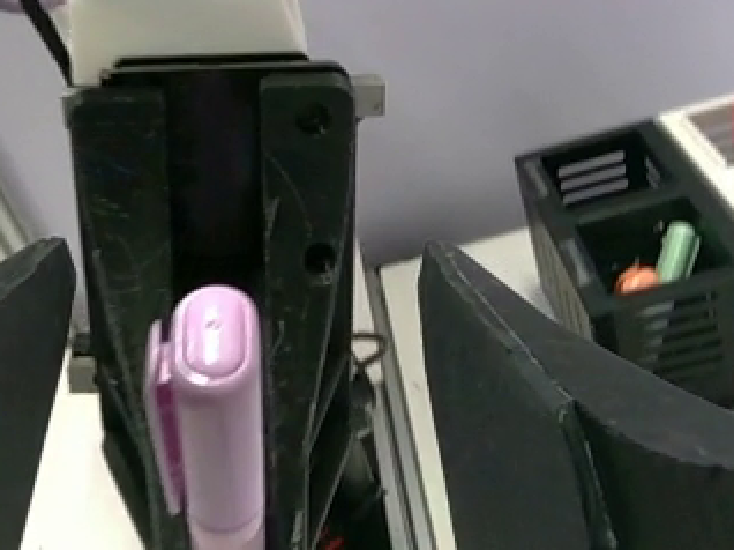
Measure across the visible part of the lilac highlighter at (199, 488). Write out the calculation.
Physical size: about 1.8 cm
Opposite edges: (162, 490), (264, 487)
Apparent size = sqrt((264 - 162)^2 + (490 - 487)^2) = 102 px
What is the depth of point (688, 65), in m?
0.81
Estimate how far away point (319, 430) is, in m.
0.23
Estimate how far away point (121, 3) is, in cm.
22.3
